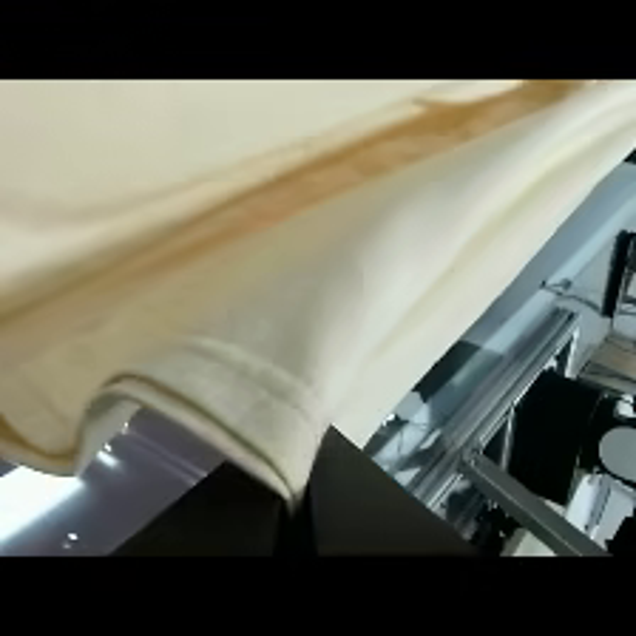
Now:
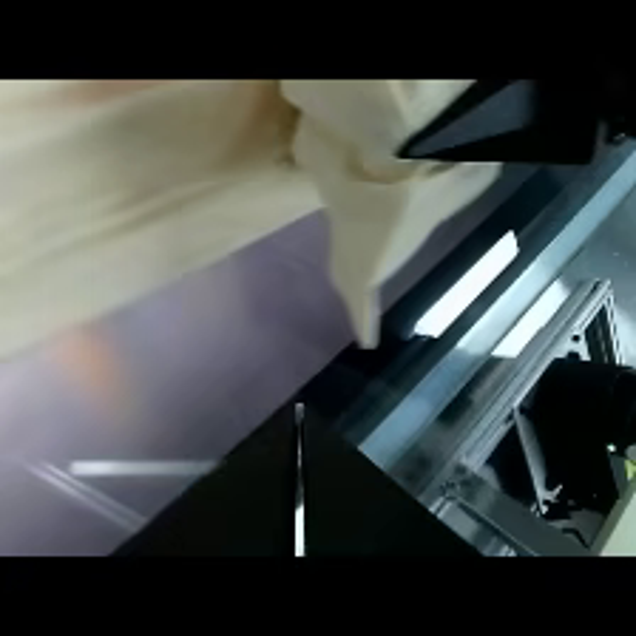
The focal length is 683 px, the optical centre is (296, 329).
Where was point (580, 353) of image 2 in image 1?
[554, 368]
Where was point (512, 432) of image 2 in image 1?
[504, 425]
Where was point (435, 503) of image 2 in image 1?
[452, 472]
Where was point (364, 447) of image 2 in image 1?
[429, 404]
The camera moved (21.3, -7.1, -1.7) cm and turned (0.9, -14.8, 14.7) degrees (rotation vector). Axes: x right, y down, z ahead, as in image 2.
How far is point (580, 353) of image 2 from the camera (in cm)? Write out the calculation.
Same point in image 1: (554, 368)
Lens distortion: small
Without the rotation = (554, 368) rotated by (-0.9, 14.8, -14.7) degrees = (784, 284)
Disparity in x = 784 - 580 = 204 px
Pixels from centre = 784 - 296 = 488 px
Depth = (focal length · move right - pixels from centre · move ahead) / disparity = (683 · 21.3 - 488 · (-1.7)) / 204 = (14547.9 - (-829.6)) / 204 = 15377.5 / 204 = 75.4 cm
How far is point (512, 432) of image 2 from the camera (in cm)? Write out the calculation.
Same point in image 1: (504, 425)
Lens distortion: small
Without the rotation = (504, 425) rotated by (-0.9, 14.8, -14.7) degrees = (740, 361)
Disparity in x = 740 - 512 = 228 px
Pixels from centre = 740 - 296 = 444 px
Depth = (focal length · move right - pixels from centre · move ahead) / disparity = (683 · 21.3 - 444 · (-1.7)) / 228 = (14547.9 - (-754.8)) / 228 = 15302.7 / 228 = 67.1 cm
